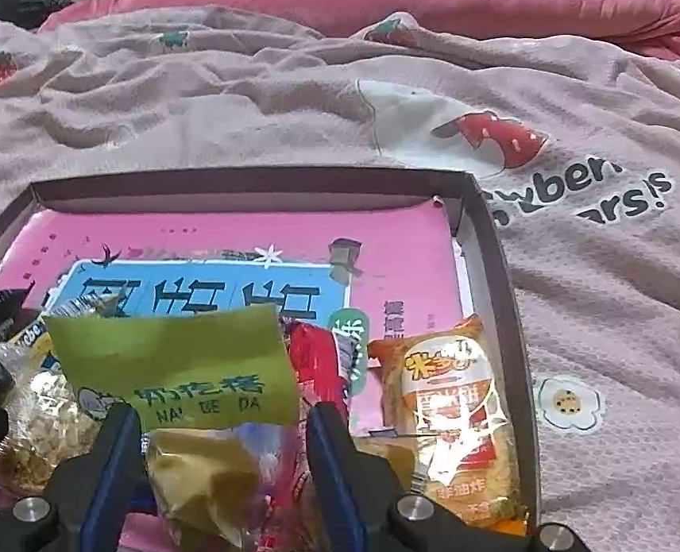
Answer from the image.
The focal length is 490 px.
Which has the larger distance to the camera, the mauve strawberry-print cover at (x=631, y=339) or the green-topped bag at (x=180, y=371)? the mauve strawberry-print cover
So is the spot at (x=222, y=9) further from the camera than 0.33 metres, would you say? yes
